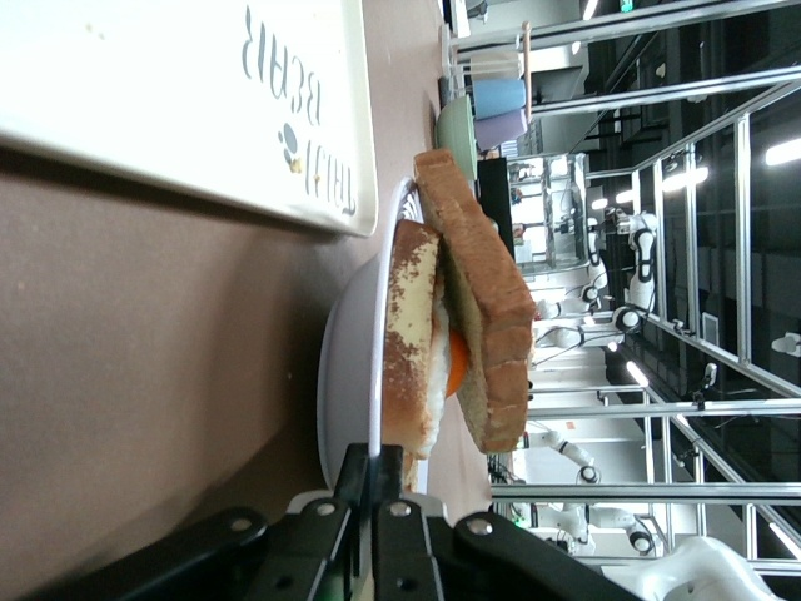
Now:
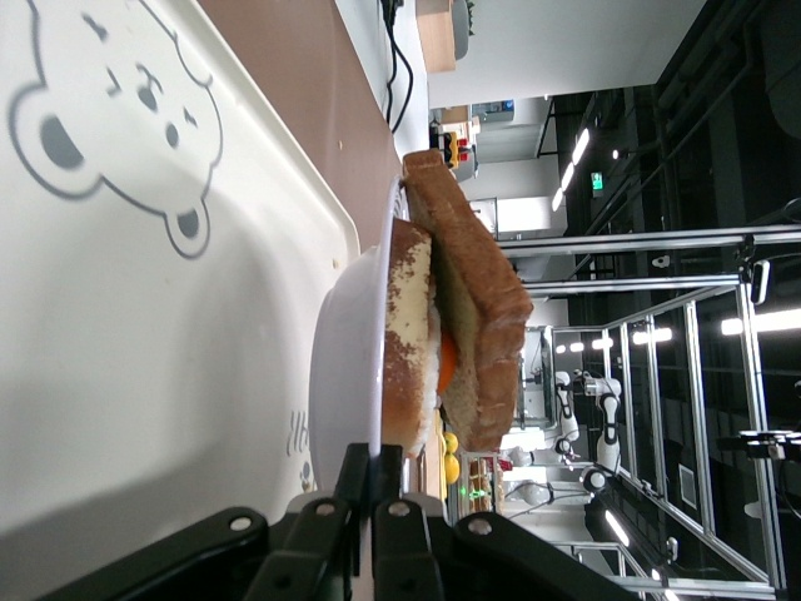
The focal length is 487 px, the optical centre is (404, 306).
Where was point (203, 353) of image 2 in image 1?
out of view
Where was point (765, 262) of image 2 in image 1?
out of view
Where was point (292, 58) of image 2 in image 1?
out of view
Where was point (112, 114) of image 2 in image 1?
out of view
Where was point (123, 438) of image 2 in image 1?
out of view
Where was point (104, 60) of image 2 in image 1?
out of view
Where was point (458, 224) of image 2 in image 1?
moved
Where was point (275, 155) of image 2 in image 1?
out of view
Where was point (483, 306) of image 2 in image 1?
moved
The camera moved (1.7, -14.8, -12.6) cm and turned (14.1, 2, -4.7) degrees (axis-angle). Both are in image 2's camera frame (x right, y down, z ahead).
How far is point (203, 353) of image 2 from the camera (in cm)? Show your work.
Same point in image 1: out of view, so can't triangulate
Depth ≈ 23.3 cm
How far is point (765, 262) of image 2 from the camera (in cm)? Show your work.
Same point in image 1: out of view, so can't triangulate
Depth ≈ 124.8 cm
